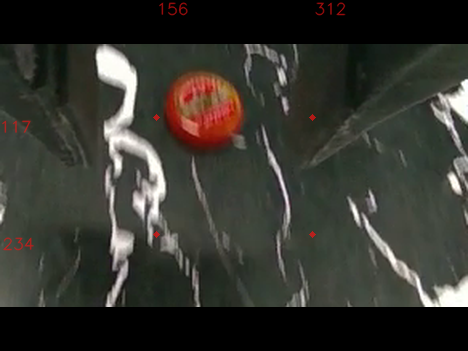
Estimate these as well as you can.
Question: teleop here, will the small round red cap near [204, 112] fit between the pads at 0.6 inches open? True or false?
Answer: False.

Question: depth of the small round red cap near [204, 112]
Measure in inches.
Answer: 8.3 inches.

